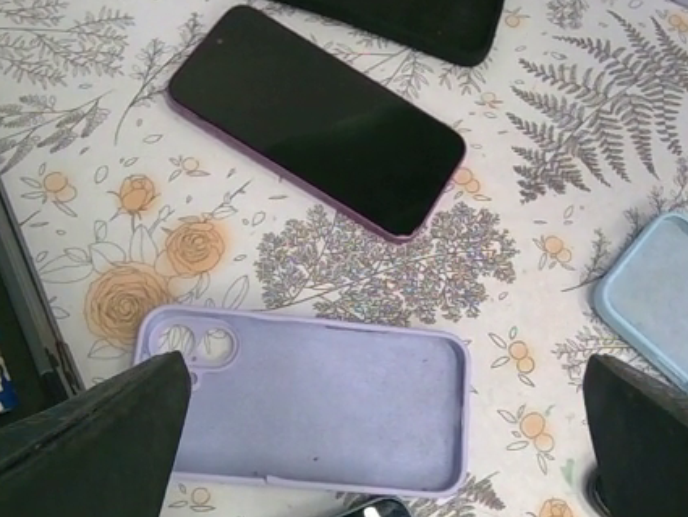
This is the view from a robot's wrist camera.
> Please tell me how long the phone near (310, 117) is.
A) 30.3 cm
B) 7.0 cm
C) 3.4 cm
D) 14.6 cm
D
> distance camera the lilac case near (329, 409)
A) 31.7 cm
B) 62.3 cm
A
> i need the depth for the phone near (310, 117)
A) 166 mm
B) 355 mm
B
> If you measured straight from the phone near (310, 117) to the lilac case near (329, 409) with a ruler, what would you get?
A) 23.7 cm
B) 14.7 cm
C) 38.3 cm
B
